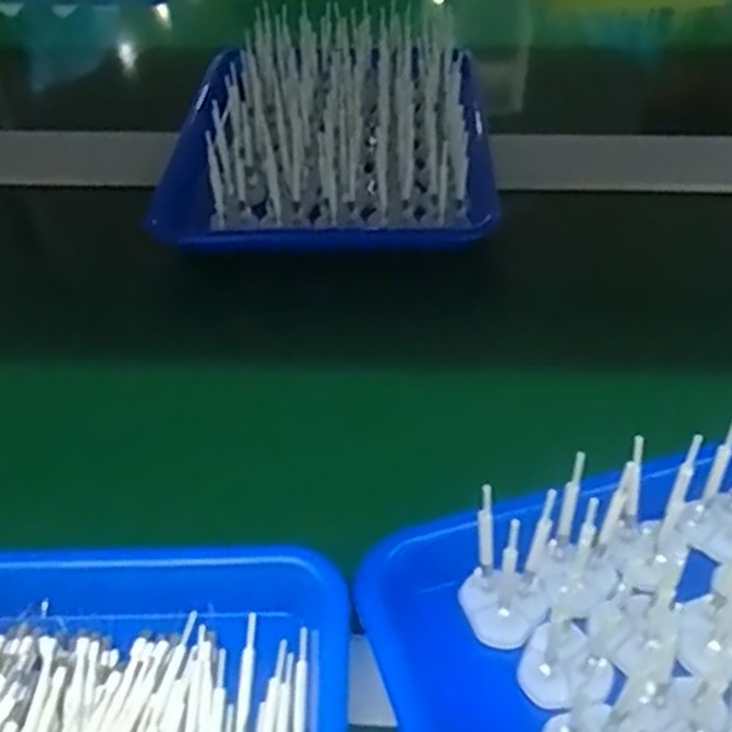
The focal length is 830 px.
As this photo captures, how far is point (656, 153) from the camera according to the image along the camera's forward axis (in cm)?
71.2

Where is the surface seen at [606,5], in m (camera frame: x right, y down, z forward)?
(0.322, -0.483, 1.116)

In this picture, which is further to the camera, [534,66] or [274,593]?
[534,66]

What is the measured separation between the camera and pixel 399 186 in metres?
0.624

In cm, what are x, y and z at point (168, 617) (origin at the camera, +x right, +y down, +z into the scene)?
(-8.9, 11.3, 37.6)

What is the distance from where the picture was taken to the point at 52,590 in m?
0.375

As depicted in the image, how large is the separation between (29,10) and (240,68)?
669 mm

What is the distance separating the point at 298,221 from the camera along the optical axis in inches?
23.37

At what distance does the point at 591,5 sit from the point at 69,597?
1.037 meters

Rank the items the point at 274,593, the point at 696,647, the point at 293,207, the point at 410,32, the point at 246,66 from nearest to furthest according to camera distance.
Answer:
the point at 696,647
the point at 274,593
the point at 293,207
the point at 246,66
the point at 410,32

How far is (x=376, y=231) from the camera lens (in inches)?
22.85

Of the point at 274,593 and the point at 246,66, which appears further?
the point at 246,66

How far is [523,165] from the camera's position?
695mm

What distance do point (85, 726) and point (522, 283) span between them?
0.573m

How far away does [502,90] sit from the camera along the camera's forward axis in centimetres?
118.0

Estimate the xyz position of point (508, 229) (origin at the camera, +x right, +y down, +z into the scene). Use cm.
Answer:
(12.7, -12.2, 74.1)

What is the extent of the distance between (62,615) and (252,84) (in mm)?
466

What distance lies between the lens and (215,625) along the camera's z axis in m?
0.371

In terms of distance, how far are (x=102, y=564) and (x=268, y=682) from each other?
92 mm

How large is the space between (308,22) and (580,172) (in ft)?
0.899

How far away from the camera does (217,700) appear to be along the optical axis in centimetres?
34.3

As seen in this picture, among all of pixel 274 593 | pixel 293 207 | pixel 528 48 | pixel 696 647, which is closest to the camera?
pixel 696 647

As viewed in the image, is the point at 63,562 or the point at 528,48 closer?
the point at 63,562
